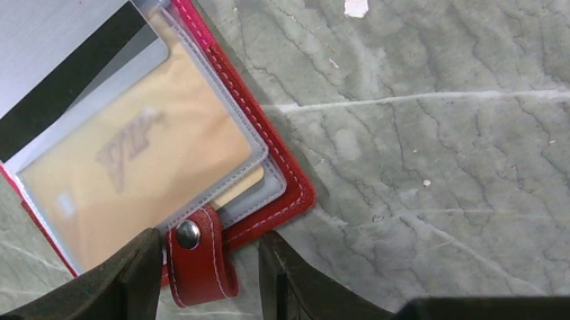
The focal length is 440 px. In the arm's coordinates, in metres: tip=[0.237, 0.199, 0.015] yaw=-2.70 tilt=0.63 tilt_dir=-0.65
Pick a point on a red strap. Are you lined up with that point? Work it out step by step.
Red strap: at (202, 274)
Where the gripper would land if lowered vertically: (217, 233)
Offset right in the image ~ -0.001 m
Offset up in the image ~ -0.009 m
Image right, in the arm's axes = (cos(yaw), sin(yaw)) = (cos(-2.70), sin(-2.70)) = (-0.904, -0.427)
Image up, in the arm's axes = (-sin(yaw), cos(yaw)) = (0.427, -0.904)
Move = offset right * image right + offset up * image up = -0.001 * (-0.904, -0.427) + (-0.009) * (0.427, -0.904) = (-0.003, 0.009) m
New position = tip + move = (0.237, 0.199) + (-0.003, 0.009) = (0.234, 0.208) m
Length of the move = sqrt((-0.003)**2 + 0.009**2) = 0.009 m
Lined up (within 0.02 m)? 0.009 < 0.02, so yes
